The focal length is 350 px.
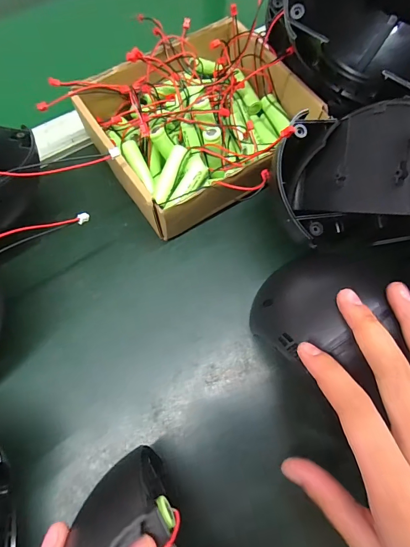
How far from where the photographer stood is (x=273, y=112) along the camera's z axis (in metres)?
0.310

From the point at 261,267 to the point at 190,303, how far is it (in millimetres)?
62

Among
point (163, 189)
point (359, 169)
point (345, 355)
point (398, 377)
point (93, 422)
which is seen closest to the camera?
point (398, 377)

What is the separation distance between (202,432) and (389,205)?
18.7 centimetres

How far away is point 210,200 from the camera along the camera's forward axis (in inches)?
10.01

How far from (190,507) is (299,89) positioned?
0.318 metres

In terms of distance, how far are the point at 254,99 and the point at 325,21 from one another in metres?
0.076

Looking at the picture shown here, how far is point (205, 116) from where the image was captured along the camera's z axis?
0.902ft

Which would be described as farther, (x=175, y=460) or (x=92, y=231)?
(x=92, y=231)

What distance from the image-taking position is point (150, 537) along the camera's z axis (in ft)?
0.480

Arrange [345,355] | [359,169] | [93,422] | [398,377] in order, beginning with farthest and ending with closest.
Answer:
[93,422]
[359,169]
[345,355]
[398,377]

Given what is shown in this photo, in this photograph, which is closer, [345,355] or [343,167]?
[345,355]

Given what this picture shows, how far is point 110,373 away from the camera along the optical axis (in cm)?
25.0

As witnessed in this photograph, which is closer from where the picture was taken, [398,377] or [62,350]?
[398,377]

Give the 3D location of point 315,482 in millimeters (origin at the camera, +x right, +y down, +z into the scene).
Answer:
(59, 112, 185)

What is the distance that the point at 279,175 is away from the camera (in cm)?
21.7

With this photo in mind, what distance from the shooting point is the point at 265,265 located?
0.891ft

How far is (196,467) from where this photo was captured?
0.749ft

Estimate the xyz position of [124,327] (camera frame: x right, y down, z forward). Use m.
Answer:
(-0.061, 0.041, 0.262)

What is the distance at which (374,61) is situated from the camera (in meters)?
0.270

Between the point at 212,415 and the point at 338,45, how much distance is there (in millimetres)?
297

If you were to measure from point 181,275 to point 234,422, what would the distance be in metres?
0.116

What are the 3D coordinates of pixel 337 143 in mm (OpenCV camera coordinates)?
(85, -83, 222)
